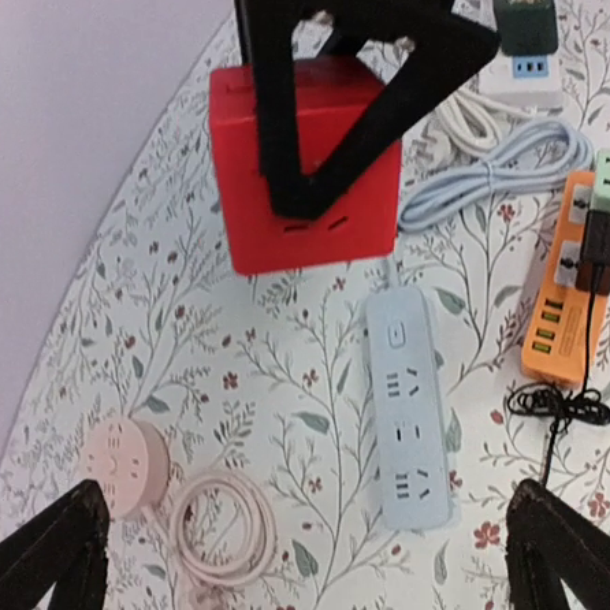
### Tell the distance of the fingers tips to the red plastic cube socket at pixel <335, 89>. In cm, please.
~11.4 cm

### Tell the distance of the fingers tips to the pink round socket at pixel <126, 458>. In cm, please.
~35.5 cm

### Tell the distance of the fingers tips to the grey power strip at pixel <415, 487>. In cm, please.
~21.2 cm

